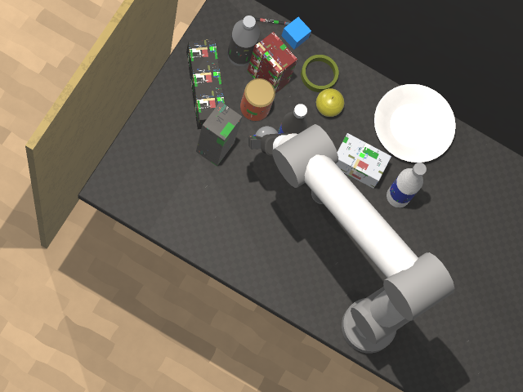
Which is further into the scene, the point at (338,12) or the point at (186,207)? The point at (338,12)
Which is further into the scene, the point at (509,85) or the bottle at (406,185)? The point at (509,85)
Which is further into the scene, the point at (353,374) or the box at (204,77)? The point at (353,374)
